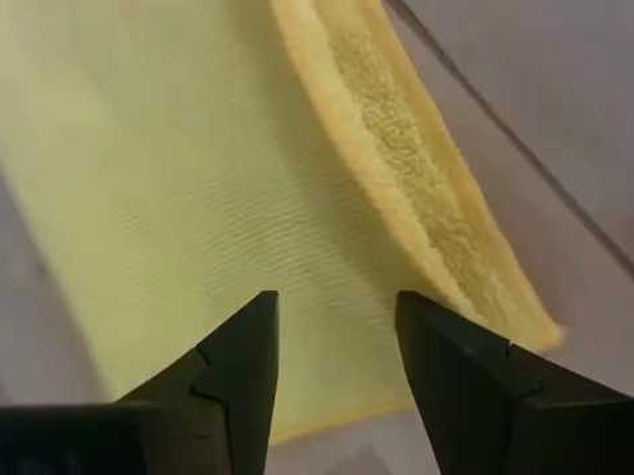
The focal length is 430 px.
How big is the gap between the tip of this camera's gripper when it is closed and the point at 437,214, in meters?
0.03

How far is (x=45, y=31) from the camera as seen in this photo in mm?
154

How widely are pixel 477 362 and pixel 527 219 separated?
57 millimetres

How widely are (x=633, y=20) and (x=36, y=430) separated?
132 millimetres

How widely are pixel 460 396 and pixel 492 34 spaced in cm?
8.8

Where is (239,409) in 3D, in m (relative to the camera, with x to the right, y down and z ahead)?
(-0.011, 0.025, 0.063)

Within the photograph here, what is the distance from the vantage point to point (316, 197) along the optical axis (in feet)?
0.41

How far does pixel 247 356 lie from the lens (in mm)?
69

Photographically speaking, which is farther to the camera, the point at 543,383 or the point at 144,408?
the point at 543,383

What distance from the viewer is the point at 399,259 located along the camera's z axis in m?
0.12

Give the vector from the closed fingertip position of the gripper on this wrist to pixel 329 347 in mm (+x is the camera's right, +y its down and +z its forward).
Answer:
(-4, 16, 24)

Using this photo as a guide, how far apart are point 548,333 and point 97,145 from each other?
15.8cm

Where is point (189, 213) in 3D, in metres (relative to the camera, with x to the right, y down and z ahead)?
(-0.043, -0.008, 0.145)

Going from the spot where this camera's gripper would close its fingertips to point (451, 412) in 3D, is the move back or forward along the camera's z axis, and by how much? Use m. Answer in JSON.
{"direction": "back", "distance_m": 0.030}

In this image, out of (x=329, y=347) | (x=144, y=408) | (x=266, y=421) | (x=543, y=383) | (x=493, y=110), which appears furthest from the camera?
(x=329, y=347)

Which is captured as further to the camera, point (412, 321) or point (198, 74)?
point (198, 74)

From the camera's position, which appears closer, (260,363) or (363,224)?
(260,363)

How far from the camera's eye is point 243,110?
13.2 centimetres

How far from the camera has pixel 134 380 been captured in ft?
0.55

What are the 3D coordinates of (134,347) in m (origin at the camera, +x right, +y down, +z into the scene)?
(-0.071, 0.043, 0.164)

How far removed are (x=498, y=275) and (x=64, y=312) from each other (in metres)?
0.17

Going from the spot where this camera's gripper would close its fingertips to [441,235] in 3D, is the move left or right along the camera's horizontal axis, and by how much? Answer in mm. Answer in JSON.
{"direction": "right", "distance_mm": 25}

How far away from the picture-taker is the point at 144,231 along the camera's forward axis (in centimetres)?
15.3

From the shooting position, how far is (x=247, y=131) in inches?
5.21

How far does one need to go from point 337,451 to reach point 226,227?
3.24 inches

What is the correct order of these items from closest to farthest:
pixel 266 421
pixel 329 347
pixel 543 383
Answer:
1. pixel 543 383
2. pixel 266 421
3. pixel 329 347

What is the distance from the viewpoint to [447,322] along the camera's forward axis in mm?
87
